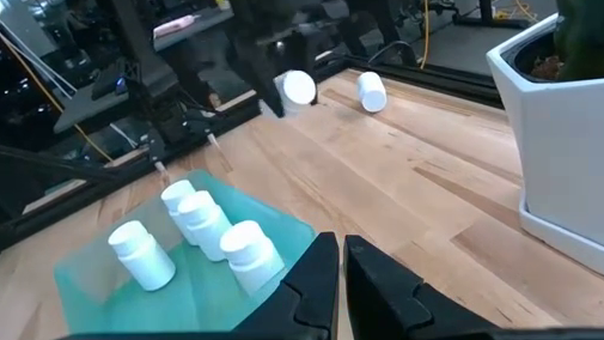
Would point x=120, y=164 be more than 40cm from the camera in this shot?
yep
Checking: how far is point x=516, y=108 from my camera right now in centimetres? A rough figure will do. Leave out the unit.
23
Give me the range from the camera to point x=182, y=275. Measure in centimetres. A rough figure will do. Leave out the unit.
42
